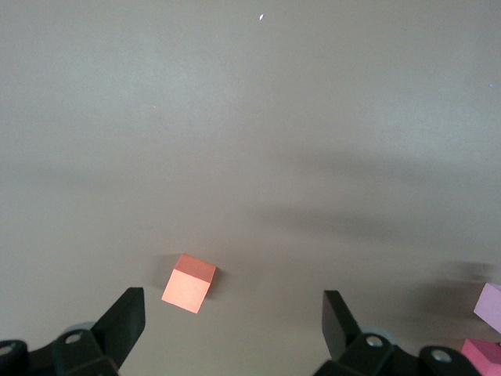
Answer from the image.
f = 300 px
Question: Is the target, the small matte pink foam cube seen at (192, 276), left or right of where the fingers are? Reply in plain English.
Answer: I'd say left.

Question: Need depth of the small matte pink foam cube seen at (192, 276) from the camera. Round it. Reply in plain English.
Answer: Close to 0.48 m.

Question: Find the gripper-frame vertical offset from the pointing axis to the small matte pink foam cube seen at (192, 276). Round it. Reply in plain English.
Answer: The gripper should go 0.10 m down.

